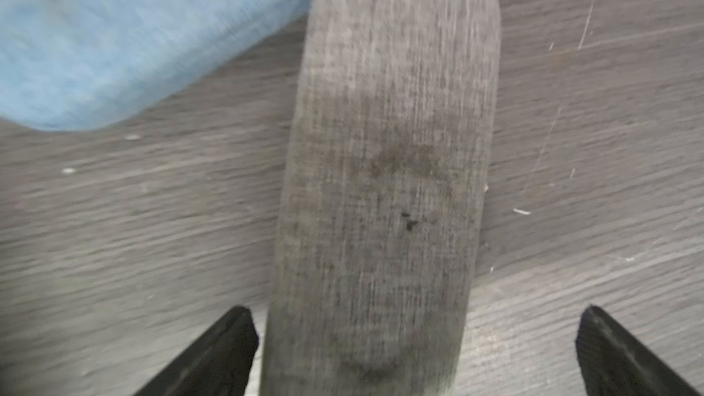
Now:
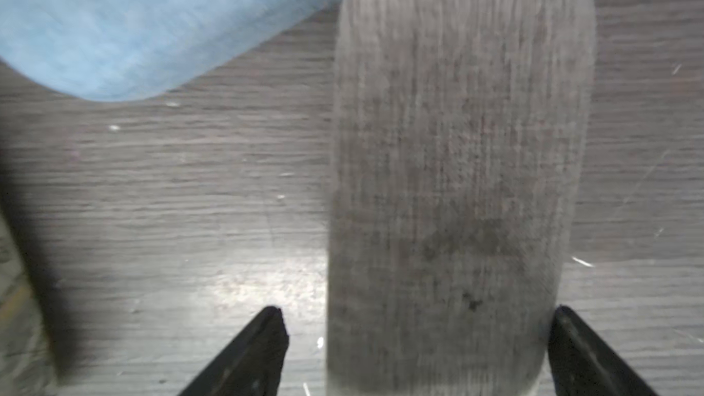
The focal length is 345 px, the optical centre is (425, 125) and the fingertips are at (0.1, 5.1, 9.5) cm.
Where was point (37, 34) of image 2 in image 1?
[9, 63]
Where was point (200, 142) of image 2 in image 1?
[162, 168]
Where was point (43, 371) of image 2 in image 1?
out of view
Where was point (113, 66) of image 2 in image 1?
[83, 88]
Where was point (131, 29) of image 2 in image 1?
[105, 50]
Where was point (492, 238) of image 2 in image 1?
[426, 162]
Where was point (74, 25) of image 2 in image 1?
[48, 51]
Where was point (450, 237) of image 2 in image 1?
[393, 157]
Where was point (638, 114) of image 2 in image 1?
[533, 83]
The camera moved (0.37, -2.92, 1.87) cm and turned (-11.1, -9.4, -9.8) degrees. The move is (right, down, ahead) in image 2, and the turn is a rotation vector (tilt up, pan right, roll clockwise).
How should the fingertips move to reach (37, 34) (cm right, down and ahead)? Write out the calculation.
In image 1: (9, 63)
Lens distortion: small
With the camera's turn undone = (9, 63) rotated by (11.1, 9.4, 9.8) degrees = (123, -54)
Disparity in y = -54 - 34 = -88 px
Pixels from centre = -54 - 125 = -179 px
Depth = (focal length * move down - pixels from centre * move ahead) / disparity = (345 * (-2.92) - (-179) * 1.87) / (-88) = (-1007.4 - (-334.73)) / (-88) = -672.67 / (-88) = 7.6 cm
Right of the camera = (x - centre x) * depth / focal length = (37 - 425) * 7.6 / 345 = -8.5 cm
Down from the camera = (y - centre y) * depth / focal length = (34 - 125) * 7.6 / 345 = -2.0 cm
Offset = (right, down, depth) - fingertips = (-8.5, -2.0, 7.6) - (0.1, 5.1, 9.5) = (-8.6, -7.1, -1.9) cm
Between the fingers? no
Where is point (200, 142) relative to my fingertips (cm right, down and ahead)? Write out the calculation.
In image 1: (162, 168)
Lens distortion: small
With the camera's turn undone = (162, 168) rotated by (11.1, 9.4, 9.8) degrees = (243, 64)
Disparity in y = 64 - 142 = -78 px
Pixels from centre = 64 - 125 = -61 px
Depth = (focal length * move down - pixels from centre * move ahead) / disparity = (345 * (-2.92) - (-61) * 1.87) / (-78) = (-1007.4 - (-114.07)) / (-78) = -893.33 / (-78) = 11.5 cm
Right of the camera = (x - centre x) * depth / focal length = (200 - 425) * 11.5 / 345 = -7.5 cm
Down from the camera = (y - centre y) * depth / focal length = (142 - 125) * 11.5 / 345 = 0.6 cm
Offset = (right, down, depth) - fingertips = (-7.5, 0.6, 11.5) - (0.1, 5.1, 9.5) = (-7.6, -4.5, 2.0) cm
Between the fingers? no
